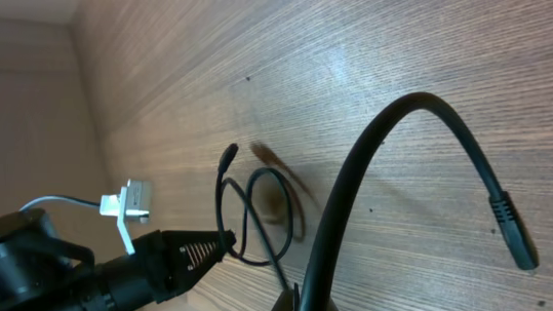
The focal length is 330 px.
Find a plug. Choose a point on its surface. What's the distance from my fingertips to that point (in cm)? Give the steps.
Where the fingertips would meet: pixel (306, 306), depth ≈ 9.5 cm
Plug: pixel (520, 245), depth ≈ 22.0 cm
Ahead = object depth − fingertip depth = 22.0 − 9.5 = 12.5 cm
Right of the fingertips ≈ 14.3 cm
Down from the fingertips ≈ 0.7 cm
Straight-line distance = √(ahead² + right² + down²) = √(12.5² + 14.3² + 0.7²) = 19.0 cm
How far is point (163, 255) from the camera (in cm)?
32.6
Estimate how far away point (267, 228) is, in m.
0.42
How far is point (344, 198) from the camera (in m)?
0.08
